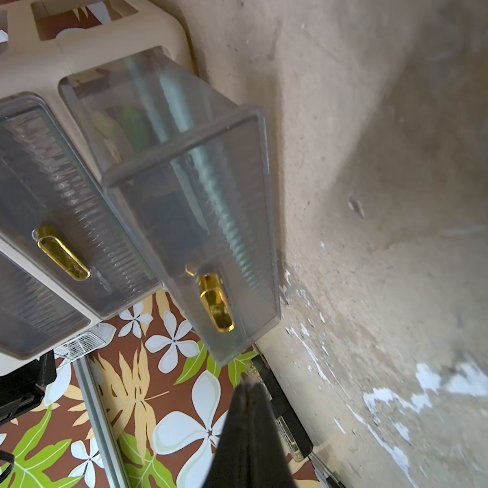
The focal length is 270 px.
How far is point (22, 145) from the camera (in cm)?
14.7
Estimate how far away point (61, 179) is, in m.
0.167
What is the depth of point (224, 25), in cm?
12.7
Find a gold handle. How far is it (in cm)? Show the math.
Pixel: (49, 242)
Edge pixels: (38, 229), (84, 280)
Apparent span = √((84 − 38)² + (280 − 229)²) = 69 px
Actual span ≈ 4.9 cm
Distance = focal length × actual span ÷ apparent span = 270 × 4.9 ÷ 69 = 19.2 cm
